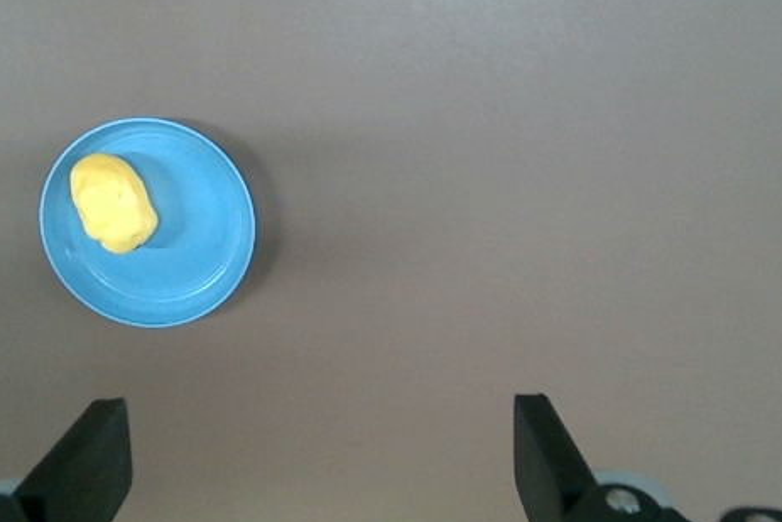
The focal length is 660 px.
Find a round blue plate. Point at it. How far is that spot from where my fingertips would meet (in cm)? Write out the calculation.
Where the fingertips would meet: at (322, 408), depth ≈ 16.4 cm
Round blue plate: at (190, 267), depth ≈ 62.0 cm
Ahead = object depth - fingertip depth = 62.0 - 16.4 = 45.6 cm
Right of the fingertips ≈ -15.6 cm
Down from the fingertips ≈ 3.3 cm
Total distance = sqrt(ahead^2 + right^2 + down^2) = sqrt(45.6^2 + (-15.6)^2 + 3.3^2) = 48.3 cm
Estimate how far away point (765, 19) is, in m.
0.588
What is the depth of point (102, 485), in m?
0.133
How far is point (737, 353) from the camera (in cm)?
64.6
